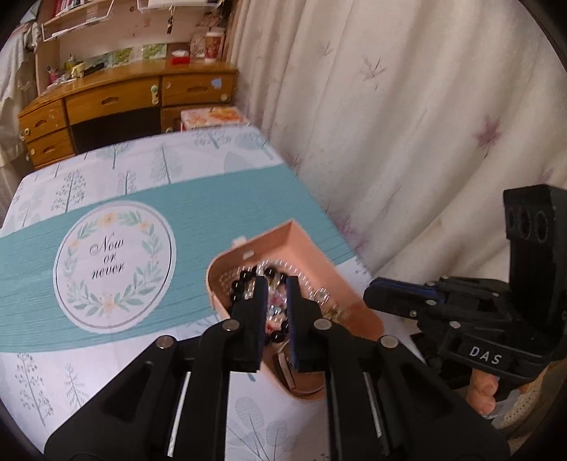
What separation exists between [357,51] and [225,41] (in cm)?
107.3

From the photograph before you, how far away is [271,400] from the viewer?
17.0 cm

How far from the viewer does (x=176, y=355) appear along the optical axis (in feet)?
0.190

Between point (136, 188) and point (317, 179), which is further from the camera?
point (317, 179)

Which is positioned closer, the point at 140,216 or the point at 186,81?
the point at 140,216

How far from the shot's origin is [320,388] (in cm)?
17.2

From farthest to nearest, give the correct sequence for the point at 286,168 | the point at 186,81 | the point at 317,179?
the point at 186,81 > the point at 317,179 > the point at 286,168

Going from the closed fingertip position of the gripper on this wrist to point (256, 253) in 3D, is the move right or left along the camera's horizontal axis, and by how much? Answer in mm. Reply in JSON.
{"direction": "left", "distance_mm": 26}

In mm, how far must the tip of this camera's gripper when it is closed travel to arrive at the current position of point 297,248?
158

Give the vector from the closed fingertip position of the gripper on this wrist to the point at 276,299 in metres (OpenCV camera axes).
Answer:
(-0.002, 0.049, 0.096)

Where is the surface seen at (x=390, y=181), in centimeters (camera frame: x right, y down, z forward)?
(22.8, -8.3, 39.5)

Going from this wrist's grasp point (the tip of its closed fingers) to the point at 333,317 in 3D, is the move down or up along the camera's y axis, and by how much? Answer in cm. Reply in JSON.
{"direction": "down", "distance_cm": 8.1}

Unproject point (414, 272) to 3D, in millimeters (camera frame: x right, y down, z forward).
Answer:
(225, 82, 302)

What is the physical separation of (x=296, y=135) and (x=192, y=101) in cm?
59.6

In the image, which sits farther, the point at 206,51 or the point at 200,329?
the point at 206,51

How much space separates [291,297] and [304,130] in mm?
576

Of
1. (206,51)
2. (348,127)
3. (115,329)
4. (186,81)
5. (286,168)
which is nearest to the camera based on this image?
(115,329)

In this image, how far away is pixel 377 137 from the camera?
368 millimetres

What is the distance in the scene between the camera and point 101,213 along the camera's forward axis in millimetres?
265

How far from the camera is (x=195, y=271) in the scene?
25.2 centimetres

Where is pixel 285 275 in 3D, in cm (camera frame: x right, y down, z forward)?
(0.9, 6.1, 25.0)

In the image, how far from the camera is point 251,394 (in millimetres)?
172

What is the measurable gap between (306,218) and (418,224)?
19.6 centimetres

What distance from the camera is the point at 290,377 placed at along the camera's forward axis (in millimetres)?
171

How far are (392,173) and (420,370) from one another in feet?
1.356

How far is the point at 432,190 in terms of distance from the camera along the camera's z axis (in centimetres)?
28.4

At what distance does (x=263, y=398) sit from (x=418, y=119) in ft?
1.521
